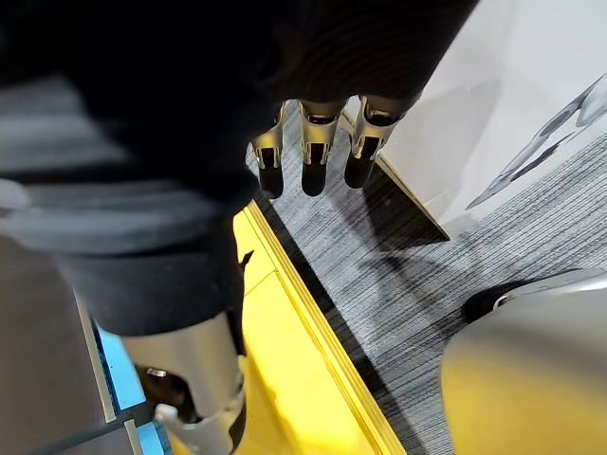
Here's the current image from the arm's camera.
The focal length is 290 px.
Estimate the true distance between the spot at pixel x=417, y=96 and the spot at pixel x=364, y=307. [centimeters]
That's roughly 55.6 cm.
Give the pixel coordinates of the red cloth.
I can't answer that: there isn't a red cloth in the photo.
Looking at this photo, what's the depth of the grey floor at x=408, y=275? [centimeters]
55.1 cm.
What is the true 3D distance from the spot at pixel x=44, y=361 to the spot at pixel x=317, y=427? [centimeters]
It's about 71.9 cm.
